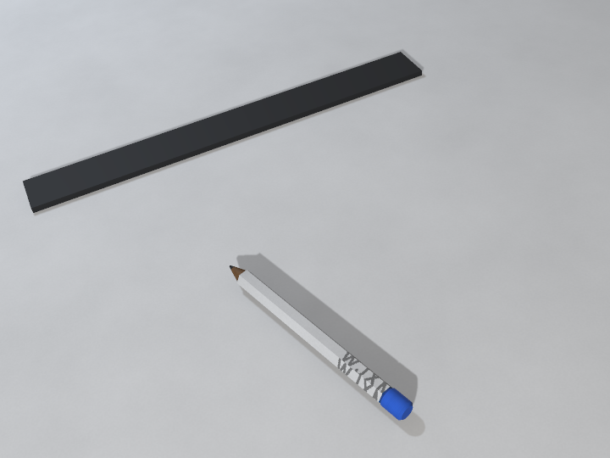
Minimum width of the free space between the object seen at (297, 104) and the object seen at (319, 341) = 0.08 metres
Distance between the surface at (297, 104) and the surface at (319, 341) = 0.16 metres
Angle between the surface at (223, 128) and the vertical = 90 deg
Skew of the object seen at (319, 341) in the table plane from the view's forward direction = 38 deg
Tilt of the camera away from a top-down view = 45 deg
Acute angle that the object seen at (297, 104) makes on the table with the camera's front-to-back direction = 69 deg
